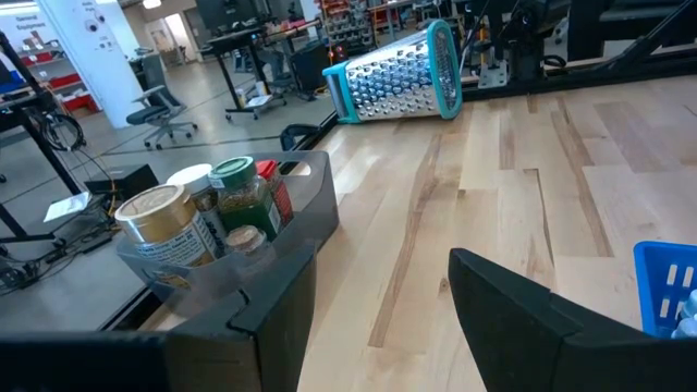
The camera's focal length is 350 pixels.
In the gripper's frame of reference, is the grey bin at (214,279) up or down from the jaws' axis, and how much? The gripper should go 9.5 centimetres down.
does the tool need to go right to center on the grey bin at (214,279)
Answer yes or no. no
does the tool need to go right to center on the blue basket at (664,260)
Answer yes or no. yes
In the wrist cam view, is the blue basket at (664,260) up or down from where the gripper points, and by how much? 4.9 centimetres down.
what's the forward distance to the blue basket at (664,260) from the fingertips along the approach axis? Looks like 8.6 centimetres.
